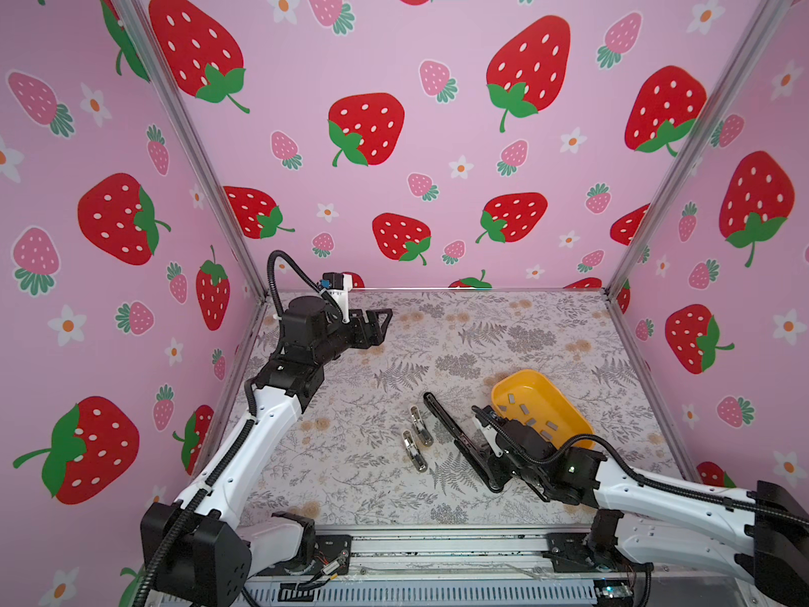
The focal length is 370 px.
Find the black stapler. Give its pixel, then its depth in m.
(463, 443), 0.882 m
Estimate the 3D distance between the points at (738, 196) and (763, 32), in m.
0.30
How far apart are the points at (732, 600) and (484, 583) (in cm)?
47.3
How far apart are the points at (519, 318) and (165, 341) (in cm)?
94.9
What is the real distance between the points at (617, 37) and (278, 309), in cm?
85.3
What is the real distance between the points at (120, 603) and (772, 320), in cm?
133.7
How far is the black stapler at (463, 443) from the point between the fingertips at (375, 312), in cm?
38.3
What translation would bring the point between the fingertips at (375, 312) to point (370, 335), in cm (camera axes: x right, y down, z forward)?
0.0, 4.6, -8.0
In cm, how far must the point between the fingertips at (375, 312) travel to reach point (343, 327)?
11.5
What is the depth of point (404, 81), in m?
0.81
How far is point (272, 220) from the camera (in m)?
1.06
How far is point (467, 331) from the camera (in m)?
1.13
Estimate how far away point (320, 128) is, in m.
0.88
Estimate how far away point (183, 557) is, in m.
0.42
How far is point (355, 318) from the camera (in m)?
0.66
